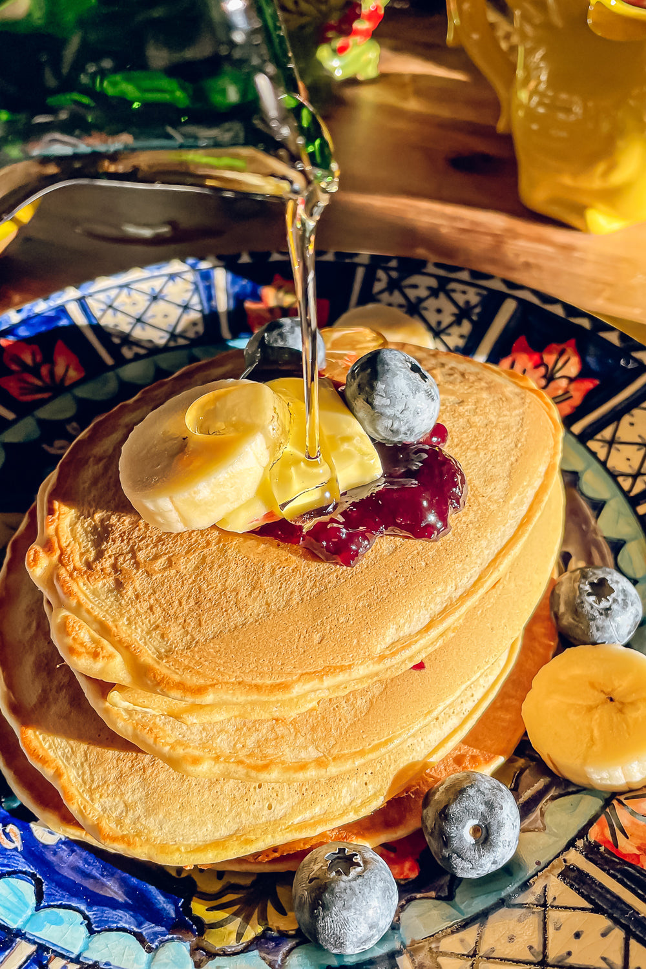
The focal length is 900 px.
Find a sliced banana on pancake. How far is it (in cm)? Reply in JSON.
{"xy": [203, 453], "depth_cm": 15.5}
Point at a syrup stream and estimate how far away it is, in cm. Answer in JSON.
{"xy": [307, 313], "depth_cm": 16.2}
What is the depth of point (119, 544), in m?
0.171
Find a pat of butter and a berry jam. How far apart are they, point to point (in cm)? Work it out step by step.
Pat of butter: pixel (303, 474), depth ≈ 15.9 cm
Berry jam: pixel (386, 506), depth ≈ 17.0 cm
Offset in the image plane ≈ 1.7 cm
Depth offset = 17.0 − 15.9 = 1.1 cm
Distance = √(offset in the image plane² + depth offset²) = √(1.7² + 1.1²) = 2.0 cm
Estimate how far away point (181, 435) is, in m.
0.162
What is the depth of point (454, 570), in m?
0.173
